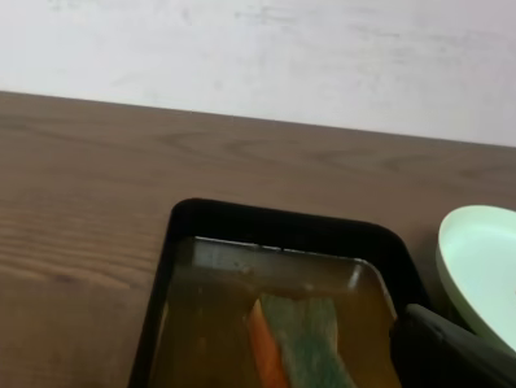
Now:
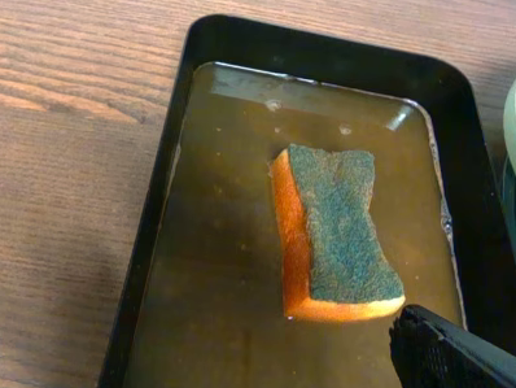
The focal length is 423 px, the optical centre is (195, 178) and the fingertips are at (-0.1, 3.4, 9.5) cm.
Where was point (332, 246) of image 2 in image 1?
[308, 381]
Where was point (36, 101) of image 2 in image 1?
[43, 273]
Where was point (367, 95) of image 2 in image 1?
[324, 257]
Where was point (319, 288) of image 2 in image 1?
out of view
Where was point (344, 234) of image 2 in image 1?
[317, 369]
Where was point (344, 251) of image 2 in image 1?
[319, 384]
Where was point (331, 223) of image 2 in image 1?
[305, 361]
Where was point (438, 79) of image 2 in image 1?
[381, 241]
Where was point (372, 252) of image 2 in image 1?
[343, 382]
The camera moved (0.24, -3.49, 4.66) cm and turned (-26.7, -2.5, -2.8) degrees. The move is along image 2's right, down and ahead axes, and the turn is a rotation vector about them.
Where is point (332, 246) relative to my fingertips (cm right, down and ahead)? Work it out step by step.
In image 1: (308, 381)
Lens distortion: small
With the camera's turn undone = (308, 381) rotated by (26.7, 2.5, 2.8) degrees = (311, 176)
Disparity in y = 176 - 246 = -70 px
Pixels from centre = 176 - 178 = -2 px
Depth = (focal length * move down - pixels from centre * move ahead) / disparity = (423 * (-3.49) - (-2) * 4.66) / (-70) = (-1476.27 - (-9.32)) / (-70) = -1466.95 / (-70) = 21.0 cm
Right of the camera = (x - centre x) * depth / focal length = (332 - 195) * 21.0 / 423 = 6.8 cm
Down from the camera = (y - centre y) * depth / focal length = (246 - 178) * 21.0 / 423 = 3.4 cm
From the fingertips = (right, down, depth) - fingertips = (6.8, 3.4, 21.0) - (-0.1, 3.4, 9.5) = (6.9, 0.0, 11.5) cm
Would the fingertips close on that exact spot? no
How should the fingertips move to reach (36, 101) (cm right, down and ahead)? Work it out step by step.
In image 1: (43, 273)
Lens distortion: small
With the camera's turn undone = (43, 273) rotated by (26.7, 2.5, 2.8) degrees = (63, 65)
Disparity in y = 65 - 101 = -36 px
Pixels from centre = 65 - 178 = -113 px
Depth = (focal length * move down - pixels from centre * move ahead) / disparity = (423 * (-3.49) - (-113) * 4.66) / (-36) = (-1476.27 - (-526.58)) / (-36) = -949.69 / (-36) = 26.4 cm
Right of the camera = (x - centre x) * depth / focal length = (36 - 195) * 26.4 / 423 = -9.9 cm
Down from the camera = (y - centre y) * depth / focal length = (101 - 178) * 26.4 / 423 = -4.8 cm
From the fingertips = (right, down, depth) - fingertips = (-9.9, -4.8, 26.4) - (-0.1, 3.4, 9.5) = (-9.8, -8.2, 16.9) cm
Would the fingertips close on that exact spot? no
